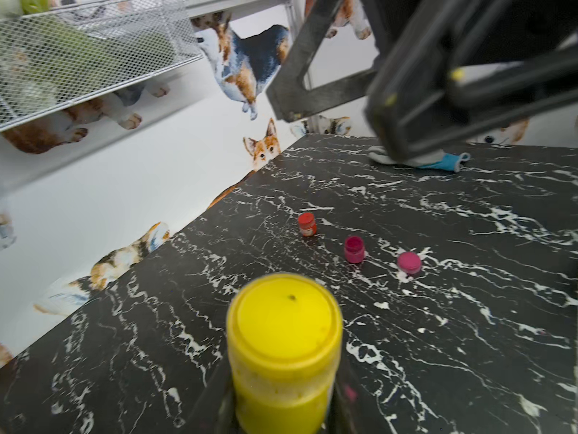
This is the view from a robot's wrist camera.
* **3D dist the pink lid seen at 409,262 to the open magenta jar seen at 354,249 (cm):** 8
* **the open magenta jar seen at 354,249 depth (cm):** 41
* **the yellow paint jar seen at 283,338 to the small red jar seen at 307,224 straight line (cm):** 42
